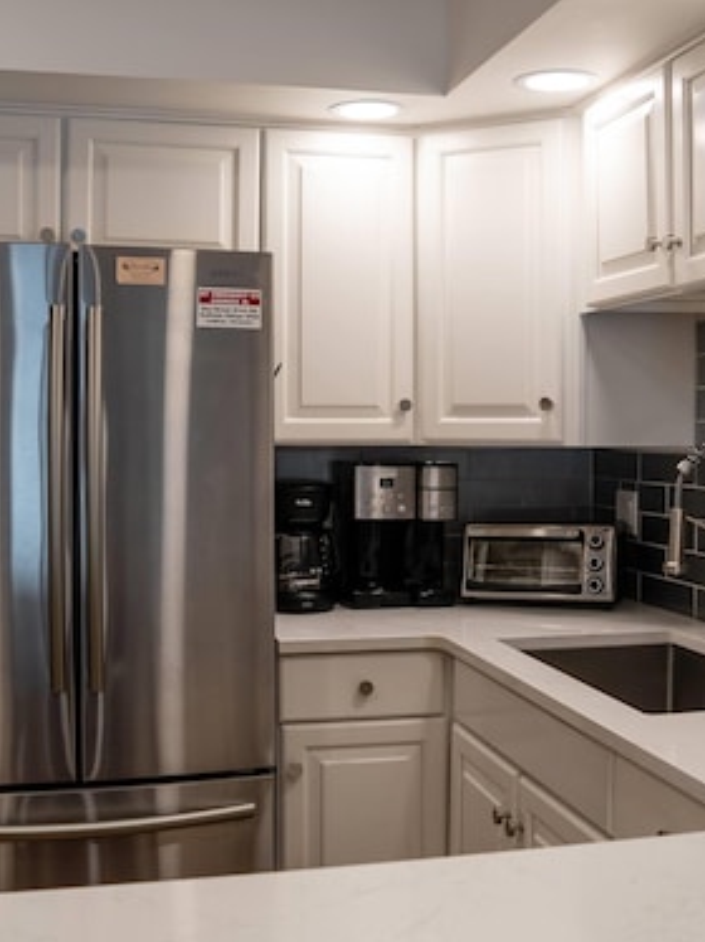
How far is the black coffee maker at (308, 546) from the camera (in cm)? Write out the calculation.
Opposite edges: (304, 480), (304, 613)
Actual size ≈ 33.8 cm
Size in the image = 613 - 480 = 133 px
Focal length ≈ 1170 px
Depth = focal length · actual size / size in the image = 1170 · 33.8 / 133 = 297.3 cm
